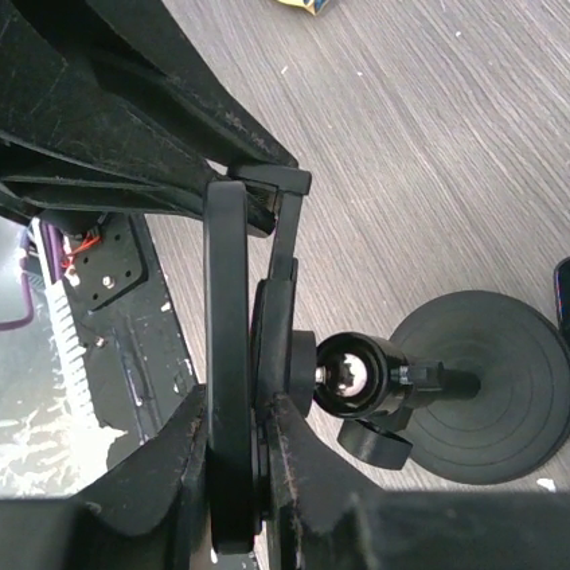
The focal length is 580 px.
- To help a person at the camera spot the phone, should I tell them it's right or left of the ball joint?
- Left
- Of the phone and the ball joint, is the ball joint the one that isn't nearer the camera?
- Yes
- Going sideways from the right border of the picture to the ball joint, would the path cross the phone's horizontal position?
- No
